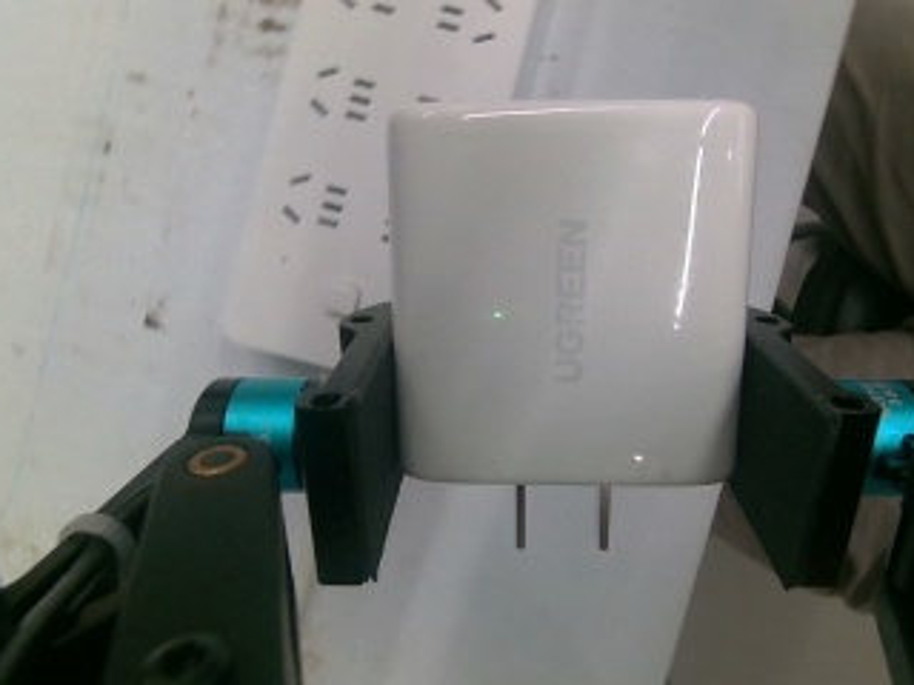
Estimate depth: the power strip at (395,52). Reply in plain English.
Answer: The distance from the camera to the power strip at (395,52) is 23.4 centimetres.
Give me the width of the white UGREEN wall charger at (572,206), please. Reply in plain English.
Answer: A grasp on the white UGREEN wall charger at (572,206) requires a jaw opening of about 4.9 centimetres.
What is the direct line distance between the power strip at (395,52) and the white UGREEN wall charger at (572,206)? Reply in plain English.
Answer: The estimated distance from the white UGREEN wall charger at (572,206) to the power strip at (395,52) is 18.2 centimetres.
